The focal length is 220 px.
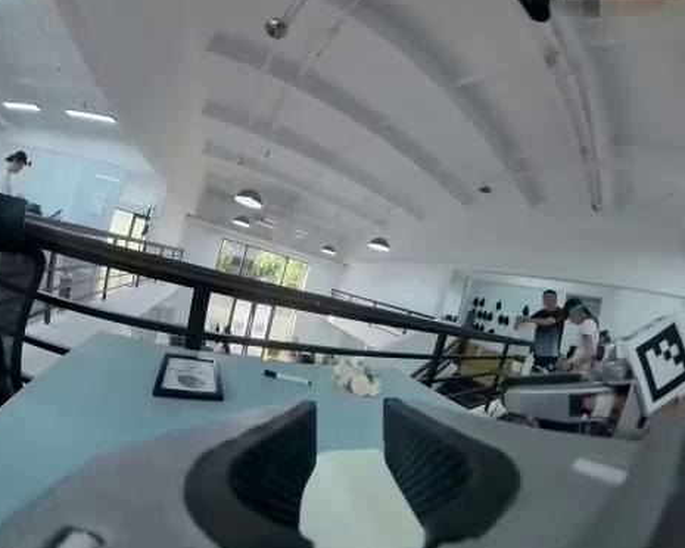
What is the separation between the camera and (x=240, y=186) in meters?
5.719

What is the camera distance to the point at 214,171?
514.7 centimetres

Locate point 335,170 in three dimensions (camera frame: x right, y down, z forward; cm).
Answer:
(-16.6, -219.5, 450.8)

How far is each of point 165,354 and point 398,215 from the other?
6.025 m

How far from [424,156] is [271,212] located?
14.705ft

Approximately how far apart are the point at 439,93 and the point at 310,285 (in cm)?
579.7

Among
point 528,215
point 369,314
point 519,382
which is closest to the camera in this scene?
point 519,382

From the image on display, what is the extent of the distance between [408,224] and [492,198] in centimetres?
235.2

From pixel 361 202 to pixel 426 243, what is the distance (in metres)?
1.979

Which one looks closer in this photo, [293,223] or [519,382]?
[519,382]

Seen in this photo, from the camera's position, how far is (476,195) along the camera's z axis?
4.244m

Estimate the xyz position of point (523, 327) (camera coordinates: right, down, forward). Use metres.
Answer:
(2.505, 0.707, 2.476)

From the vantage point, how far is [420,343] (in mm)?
3241

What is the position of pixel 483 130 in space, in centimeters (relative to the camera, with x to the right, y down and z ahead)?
(184.6, -196.3, 239.6)

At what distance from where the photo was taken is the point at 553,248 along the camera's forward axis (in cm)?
313.4

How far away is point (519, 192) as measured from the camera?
3.453 metres

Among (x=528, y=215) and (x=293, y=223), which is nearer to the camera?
(x=528, y=215)

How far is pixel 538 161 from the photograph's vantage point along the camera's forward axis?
2580mm

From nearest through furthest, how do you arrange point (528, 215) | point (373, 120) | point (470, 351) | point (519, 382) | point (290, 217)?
point (519, 382) < point (373, 120) < point (528, 215) < point (470, 351) < point (290, 217)

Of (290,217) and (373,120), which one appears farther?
(290,217)

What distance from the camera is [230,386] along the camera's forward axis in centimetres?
48.5

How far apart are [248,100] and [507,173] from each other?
444.0cm

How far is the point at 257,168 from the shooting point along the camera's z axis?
4.903 m
